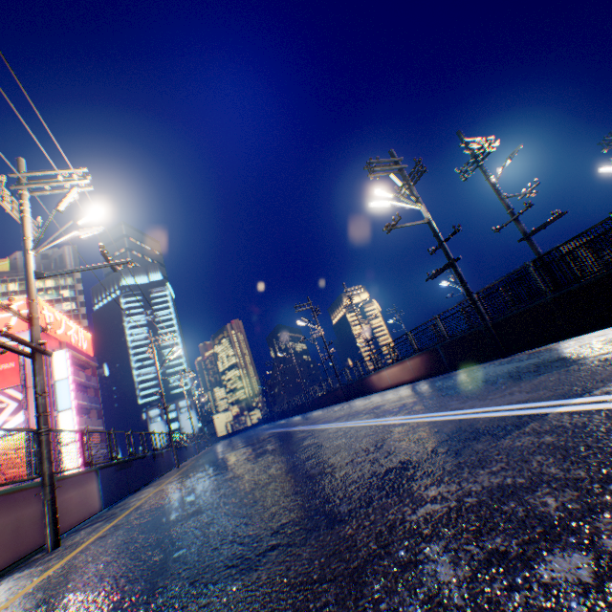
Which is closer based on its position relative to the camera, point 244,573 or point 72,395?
point 244,573

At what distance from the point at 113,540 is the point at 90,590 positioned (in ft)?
7.36

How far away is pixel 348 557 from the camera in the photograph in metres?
1.73

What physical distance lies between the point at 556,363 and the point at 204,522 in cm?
632

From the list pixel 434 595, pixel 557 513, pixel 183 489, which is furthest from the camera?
pixel 183 489

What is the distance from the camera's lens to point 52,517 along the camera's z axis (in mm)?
5992

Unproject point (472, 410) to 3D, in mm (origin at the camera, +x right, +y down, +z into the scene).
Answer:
(2350, 1474, 4309)

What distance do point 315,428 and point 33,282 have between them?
30.2 feet

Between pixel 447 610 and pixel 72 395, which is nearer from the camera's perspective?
pixel 447 610

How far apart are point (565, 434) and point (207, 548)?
311 centimetres

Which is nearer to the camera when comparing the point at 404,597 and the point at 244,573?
the point at 404,597

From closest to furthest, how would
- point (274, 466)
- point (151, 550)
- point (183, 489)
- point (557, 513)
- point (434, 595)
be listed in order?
point (434, 595)
point (557, 513)
point (151, 550)
point (274, 466)
point (183, 489)

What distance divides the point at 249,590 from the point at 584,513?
5.86 feet

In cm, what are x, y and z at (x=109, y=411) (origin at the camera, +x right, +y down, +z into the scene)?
(-4985, 2680, 7762)

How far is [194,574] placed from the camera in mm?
2293

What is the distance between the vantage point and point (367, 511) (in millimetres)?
2264

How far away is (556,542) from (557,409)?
2204mm

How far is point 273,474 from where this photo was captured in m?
5.11

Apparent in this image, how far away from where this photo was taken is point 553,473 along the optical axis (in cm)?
181

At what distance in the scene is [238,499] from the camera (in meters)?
4.22

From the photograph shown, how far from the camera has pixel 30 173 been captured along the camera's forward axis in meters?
8.47

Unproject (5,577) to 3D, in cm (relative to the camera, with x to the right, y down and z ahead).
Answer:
(-483, 435, 491)

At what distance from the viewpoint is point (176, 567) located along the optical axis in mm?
2564
